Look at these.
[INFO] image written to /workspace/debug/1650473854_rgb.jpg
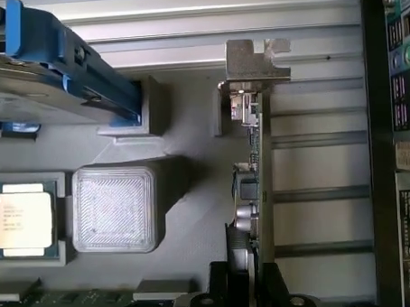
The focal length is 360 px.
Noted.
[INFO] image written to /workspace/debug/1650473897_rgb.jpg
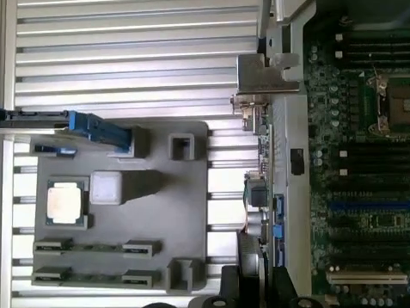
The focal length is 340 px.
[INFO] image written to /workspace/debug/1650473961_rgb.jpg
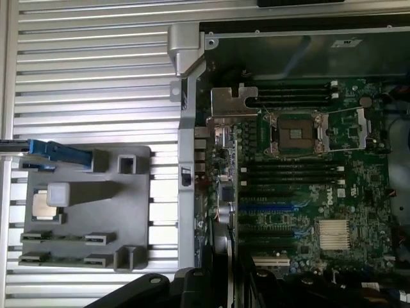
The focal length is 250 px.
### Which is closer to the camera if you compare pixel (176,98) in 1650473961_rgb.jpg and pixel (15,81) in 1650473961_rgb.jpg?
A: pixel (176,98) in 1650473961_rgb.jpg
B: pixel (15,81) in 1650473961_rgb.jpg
A

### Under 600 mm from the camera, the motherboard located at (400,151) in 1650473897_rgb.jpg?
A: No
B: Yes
B

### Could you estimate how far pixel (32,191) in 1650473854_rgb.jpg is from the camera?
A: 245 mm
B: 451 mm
A

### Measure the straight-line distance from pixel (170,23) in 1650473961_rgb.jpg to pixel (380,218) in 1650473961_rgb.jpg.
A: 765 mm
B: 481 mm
B

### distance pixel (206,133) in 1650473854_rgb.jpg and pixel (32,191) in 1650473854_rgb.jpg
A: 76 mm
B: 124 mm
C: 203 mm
B

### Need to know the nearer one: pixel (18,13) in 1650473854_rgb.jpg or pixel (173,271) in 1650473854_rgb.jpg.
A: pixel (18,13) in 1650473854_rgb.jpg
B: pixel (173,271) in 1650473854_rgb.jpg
A

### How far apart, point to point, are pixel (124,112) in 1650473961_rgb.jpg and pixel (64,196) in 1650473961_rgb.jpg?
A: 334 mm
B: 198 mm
B

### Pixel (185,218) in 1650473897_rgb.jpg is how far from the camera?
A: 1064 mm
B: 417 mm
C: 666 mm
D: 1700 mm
B

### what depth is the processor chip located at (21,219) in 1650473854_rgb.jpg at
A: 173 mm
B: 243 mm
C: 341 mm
B

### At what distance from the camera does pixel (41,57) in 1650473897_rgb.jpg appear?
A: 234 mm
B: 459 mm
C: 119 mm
B

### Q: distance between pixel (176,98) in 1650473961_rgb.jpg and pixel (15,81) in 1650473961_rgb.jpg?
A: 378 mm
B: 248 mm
A

